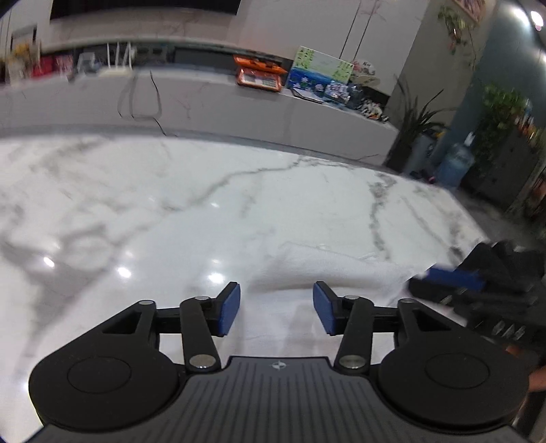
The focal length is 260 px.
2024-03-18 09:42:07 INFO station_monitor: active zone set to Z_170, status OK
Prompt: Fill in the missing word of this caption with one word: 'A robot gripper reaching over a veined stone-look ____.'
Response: Countertop

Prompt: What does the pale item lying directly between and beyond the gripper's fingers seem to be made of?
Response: It seems to be made of fabric.

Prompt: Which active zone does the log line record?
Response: The log line records the active zone as Z_170.

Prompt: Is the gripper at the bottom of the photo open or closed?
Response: It is open.

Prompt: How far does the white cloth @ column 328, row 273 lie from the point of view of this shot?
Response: That's 17.7 cm.

